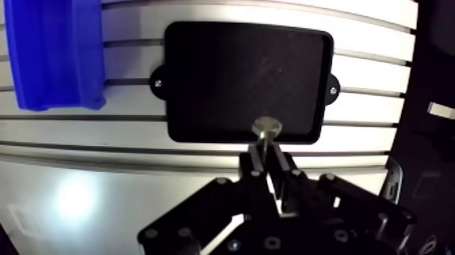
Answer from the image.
object width the black tray (inches) = 6
the blue bin z distance from camera (inches) = 12
est. distance the black tray at pixel (244, 74) to the blue bin at pixel (57, 53) (inches) = 10
